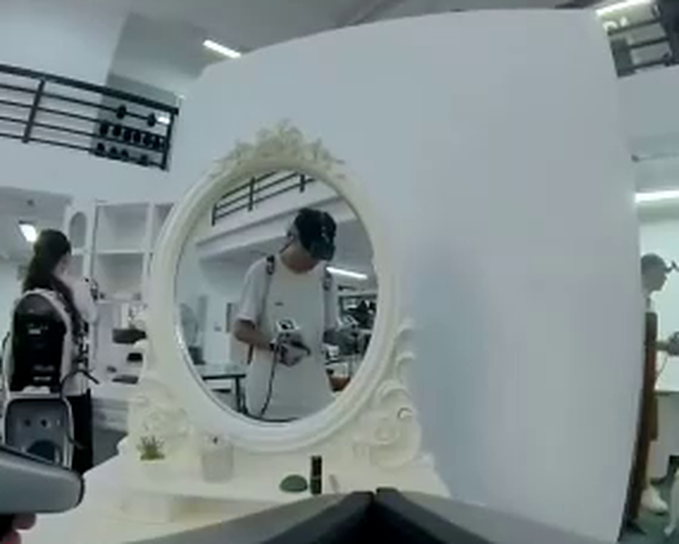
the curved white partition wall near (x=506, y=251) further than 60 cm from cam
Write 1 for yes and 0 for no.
1
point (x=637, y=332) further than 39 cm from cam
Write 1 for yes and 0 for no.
1
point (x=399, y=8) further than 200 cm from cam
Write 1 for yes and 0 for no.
1
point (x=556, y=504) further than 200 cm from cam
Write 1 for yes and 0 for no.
0
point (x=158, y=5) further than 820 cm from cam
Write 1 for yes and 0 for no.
0
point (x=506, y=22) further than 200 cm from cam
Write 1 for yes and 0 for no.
0
